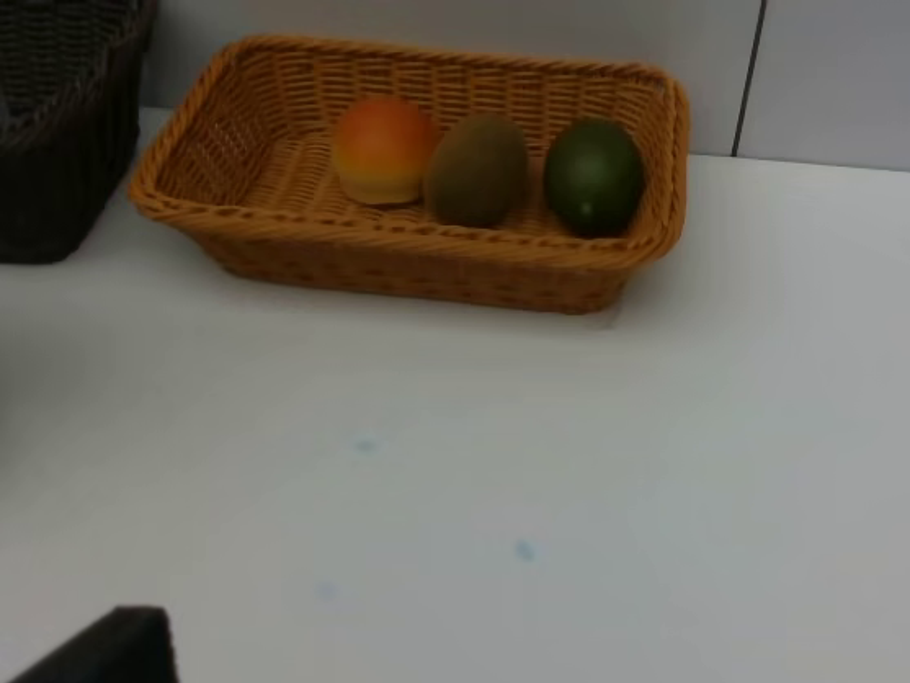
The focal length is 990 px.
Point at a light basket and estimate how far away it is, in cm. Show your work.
Pixel: (407, 270)
Edges: (144, 151), (684, 195)
Size in the image = √((684 - 144)² + (195 - 151)²) = 542 px
True size ≈ 29.8 cm
Distance from the camera = focal length × true size / size in the image = 990 × 29.8 / 542 = 54.4 cm
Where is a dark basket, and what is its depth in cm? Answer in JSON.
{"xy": [59, 147], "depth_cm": 54.6}
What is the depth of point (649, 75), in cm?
64.5
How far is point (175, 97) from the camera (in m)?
0.710
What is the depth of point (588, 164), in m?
0.578
